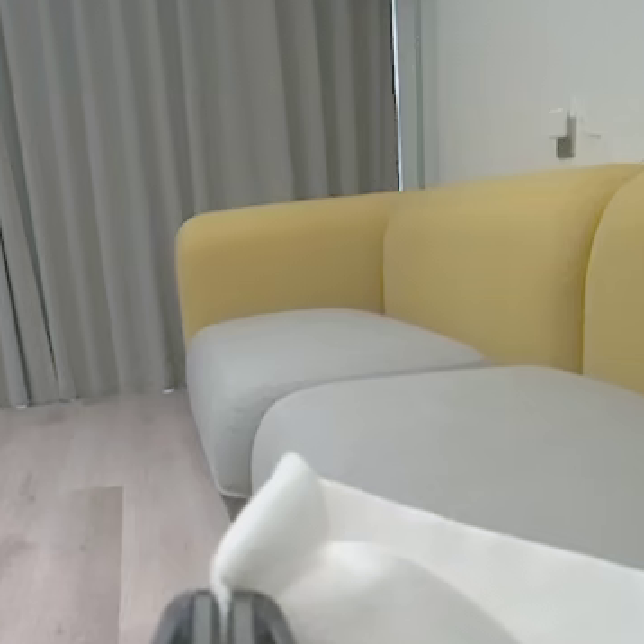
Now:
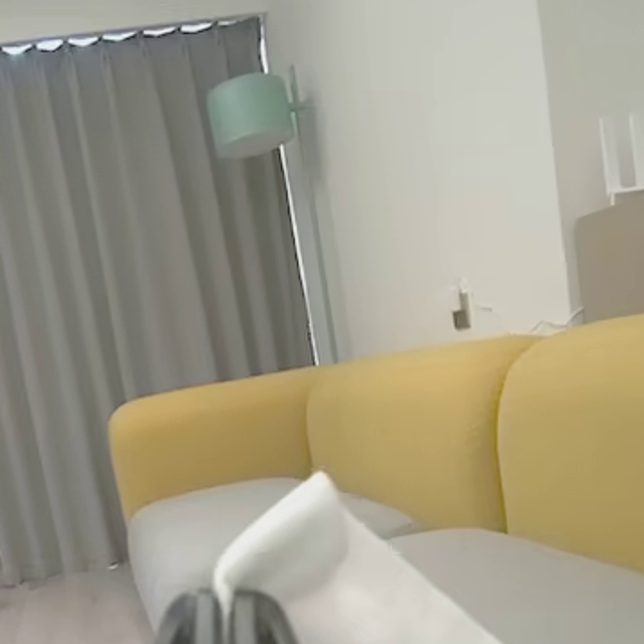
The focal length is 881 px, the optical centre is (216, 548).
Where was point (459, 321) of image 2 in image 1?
[562, 147]
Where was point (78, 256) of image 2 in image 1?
[158, 51]
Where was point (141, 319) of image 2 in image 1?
[219, 127]
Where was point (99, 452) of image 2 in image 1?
[164, 267]
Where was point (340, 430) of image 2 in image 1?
[418, 259]
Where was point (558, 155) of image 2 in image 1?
out of view
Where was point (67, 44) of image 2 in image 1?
out of view
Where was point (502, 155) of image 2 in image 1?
out of view
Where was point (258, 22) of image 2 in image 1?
out of view
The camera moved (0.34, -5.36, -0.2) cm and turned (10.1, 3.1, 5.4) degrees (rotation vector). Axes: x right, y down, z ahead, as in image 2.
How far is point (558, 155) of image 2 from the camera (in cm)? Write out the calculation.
Same point in image 1: out of view, so can't triangulate
Depth ≈ 173.7 cm
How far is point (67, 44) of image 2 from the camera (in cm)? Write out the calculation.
Same point in image 1: out of view, so can't triangulate
Depth ≈ 330.8 cm
